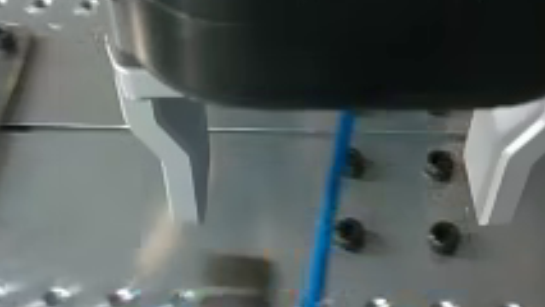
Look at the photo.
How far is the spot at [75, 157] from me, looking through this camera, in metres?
Estimated at 0.280 m.
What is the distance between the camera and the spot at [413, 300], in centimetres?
About 23.7 cm.
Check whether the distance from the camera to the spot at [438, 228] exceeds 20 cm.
Yes
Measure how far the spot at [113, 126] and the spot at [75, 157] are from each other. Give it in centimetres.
I get 1.9 cm.
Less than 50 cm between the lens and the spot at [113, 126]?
Yes
